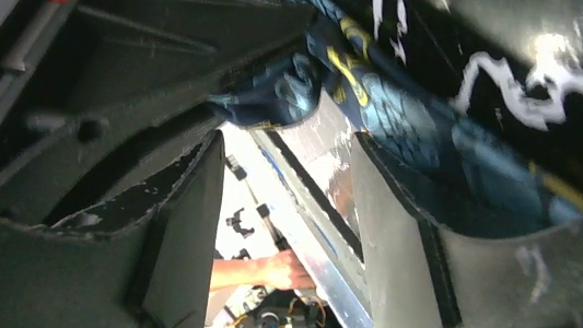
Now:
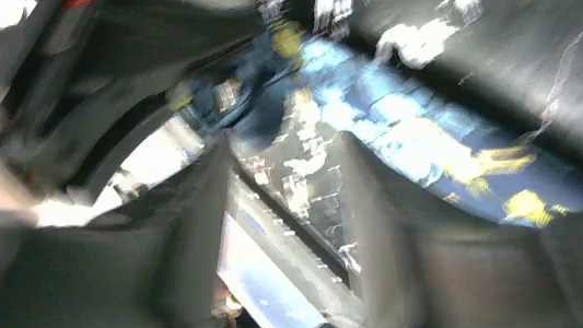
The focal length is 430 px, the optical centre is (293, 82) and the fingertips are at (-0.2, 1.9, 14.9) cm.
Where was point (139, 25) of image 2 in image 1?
[136, 24]
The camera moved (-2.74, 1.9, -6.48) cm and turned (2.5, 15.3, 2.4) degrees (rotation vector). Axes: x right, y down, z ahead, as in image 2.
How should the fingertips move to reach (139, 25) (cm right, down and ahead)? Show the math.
Same point in image 1: (136, 24)
Lens distortion: small
Corrected for the turn = (136, 24) rotated by (-2.5, -15.3, -2.4) degrees = (-13, 46)
Shift in x = -13 - 139 = -152 px
Pixels from centre = -13 - 293 = -306 px
Depth = (focal length × move right - pixels from centre × move ahead) / shift = (430 × (-2.74) - (-306) × (-6.48)) / (-152) = (-1178.2 - 1982.88) / (-152) = -3161.08 / (-152) = 20.8 cm
Right of the camera = (x - centre x) × depth / focal length = (139 - 293) × 20.8 / 430 = -7.4 cm
Down from the camera = (y - centre y) × depth / focal length = (25 - 82) × 20.8 / 430 = -2.8 cm
Offset = (right, down, depth) - fingertips = (-7.4, -2.8, 20.8) - (-0.2, 1.9, 14.9) = (-7.2, -4.7, 5.9) cm
Between the fingers? no
